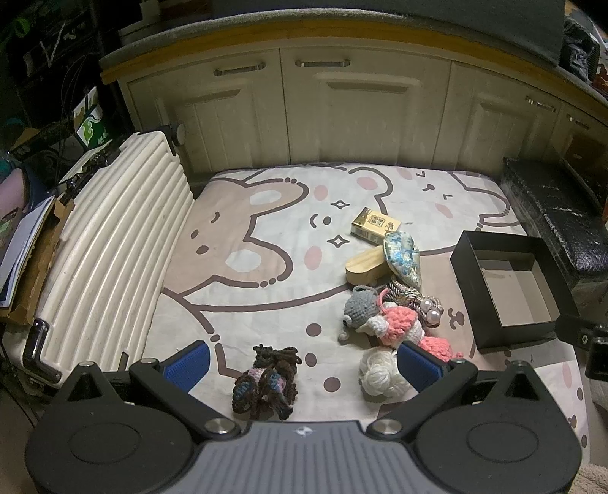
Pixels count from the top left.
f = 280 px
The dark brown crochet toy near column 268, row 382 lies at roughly 289 mm from the camera.
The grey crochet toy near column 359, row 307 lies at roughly 356 mm from the camera.
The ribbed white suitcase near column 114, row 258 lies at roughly 350 mm from the camera.
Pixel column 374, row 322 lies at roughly 331 mm from the camera.
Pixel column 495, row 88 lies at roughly 419 mm from the camera.
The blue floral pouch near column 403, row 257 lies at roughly 379 mm from the camera.
